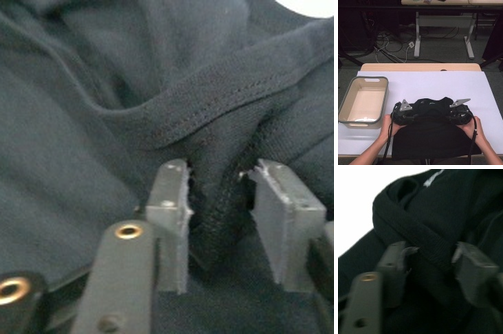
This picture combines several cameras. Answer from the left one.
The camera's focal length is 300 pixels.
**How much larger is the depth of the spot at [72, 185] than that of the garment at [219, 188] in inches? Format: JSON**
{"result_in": 1.1}

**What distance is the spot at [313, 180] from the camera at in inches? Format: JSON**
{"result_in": 4.1}

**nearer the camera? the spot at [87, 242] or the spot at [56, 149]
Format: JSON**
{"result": "spot at [87, 242]"}

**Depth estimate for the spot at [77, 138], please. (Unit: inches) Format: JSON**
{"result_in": 5.8}

